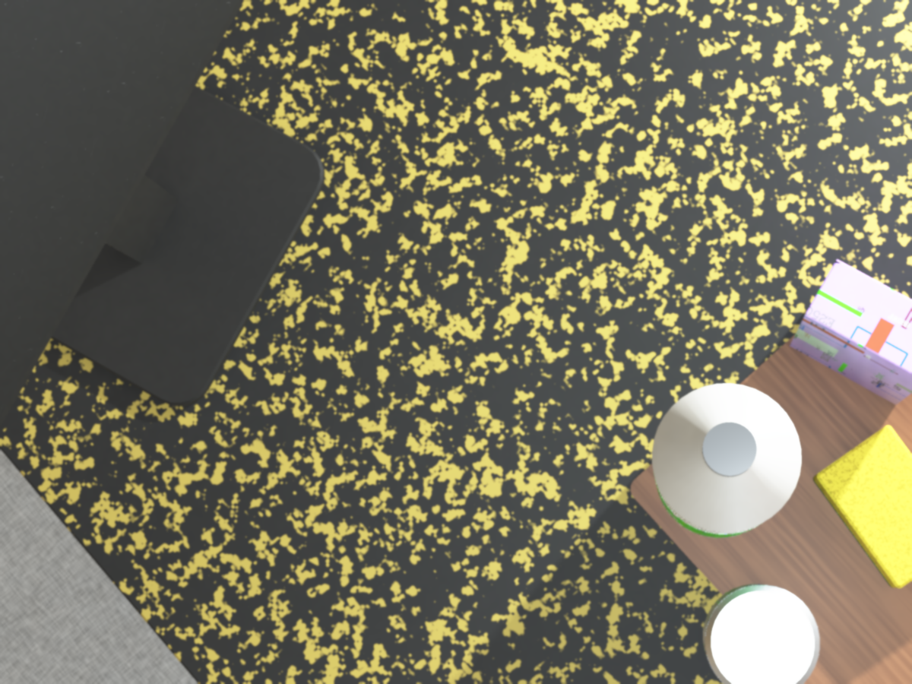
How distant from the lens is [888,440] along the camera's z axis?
1.29m

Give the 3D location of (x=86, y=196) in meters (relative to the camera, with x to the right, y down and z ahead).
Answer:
(-0.240, -0.094, 1.208)

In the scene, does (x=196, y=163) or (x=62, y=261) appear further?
(x=196, y=163)

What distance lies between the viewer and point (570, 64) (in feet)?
4.56

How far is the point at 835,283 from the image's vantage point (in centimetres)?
118.1

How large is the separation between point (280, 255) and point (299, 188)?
5.2 cm

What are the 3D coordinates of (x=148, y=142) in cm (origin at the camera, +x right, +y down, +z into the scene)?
(-20.8, -13.5, 126.0)

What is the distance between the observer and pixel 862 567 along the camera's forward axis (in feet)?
4.33

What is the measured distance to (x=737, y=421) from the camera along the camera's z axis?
1.06 m

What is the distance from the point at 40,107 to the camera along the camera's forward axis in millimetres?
1080

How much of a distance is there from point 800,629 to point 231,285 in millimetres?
487

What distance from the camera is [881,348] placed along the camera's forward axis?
1.17m

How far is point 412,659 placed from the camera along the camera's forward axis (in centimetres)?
134.9

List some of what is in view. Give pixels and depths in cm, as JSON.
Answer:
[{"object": "sponge", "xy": [875, 501], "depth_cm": 128.4}, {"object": "can", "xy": [761, 637], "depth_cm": 121.4}]

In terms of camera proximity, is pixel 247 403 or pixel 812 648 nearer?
pixel 812 648

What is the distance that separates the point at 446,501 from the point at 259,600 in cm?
15.6

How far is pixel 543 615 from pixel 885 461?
0.874 ft
